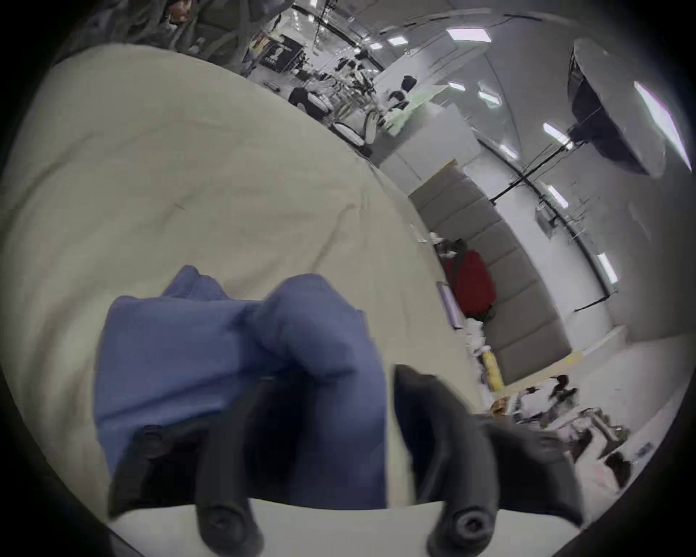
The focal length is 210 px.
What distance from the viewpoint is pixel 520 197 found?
14.230 ft

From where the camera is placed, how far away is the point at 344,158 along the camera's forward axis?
1.970ft

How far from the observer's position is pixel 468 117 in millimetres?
4732

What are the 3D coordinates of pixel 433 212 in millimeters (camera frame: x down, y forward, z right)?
(-346, 982, 442)

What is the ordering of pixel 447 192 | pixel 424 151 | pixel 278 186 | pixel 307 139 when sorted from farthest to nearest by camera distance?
pixel 424 151
pixel 447 192
pixel 307 139
pixel 278 186

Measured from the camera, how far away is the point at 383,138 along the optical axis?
2933 millimetres

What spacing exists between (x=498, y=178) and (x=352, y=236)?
7.66 m

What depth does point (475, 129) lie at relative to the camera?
5036mm

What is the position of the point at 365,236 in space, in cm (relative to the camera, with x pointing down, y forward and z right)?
(-7.9, 37.8, 3.1)

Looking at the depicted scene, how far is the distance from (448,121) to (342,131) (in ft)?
5.09

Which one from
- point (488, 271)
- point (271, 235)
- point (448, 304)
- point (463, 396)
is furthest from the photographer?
point (488, 271)

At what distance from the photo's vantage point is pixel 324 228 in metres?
0.29

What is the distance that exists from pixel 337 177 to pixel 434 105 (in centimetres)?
347.8

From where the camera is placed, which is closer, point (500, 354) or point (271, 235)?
point (271, 235)

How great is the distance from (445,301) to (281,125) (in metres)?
0.66

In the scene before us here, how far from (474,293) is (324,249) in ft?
2.07

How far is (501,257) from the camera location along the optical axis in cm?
69.6

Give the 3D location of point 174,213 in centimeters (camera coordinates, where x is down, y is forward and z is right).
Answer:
(-5.5, 12.8, -14.8)

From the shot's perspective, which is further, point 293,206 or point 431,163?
point 431,163

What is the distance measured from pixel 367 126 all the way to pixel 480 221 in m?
2.45

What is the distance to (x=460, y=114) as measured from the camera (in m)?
2.04

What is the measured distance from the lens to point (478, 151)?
2467 mm

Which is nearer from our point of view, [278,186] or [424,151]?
[278,186]
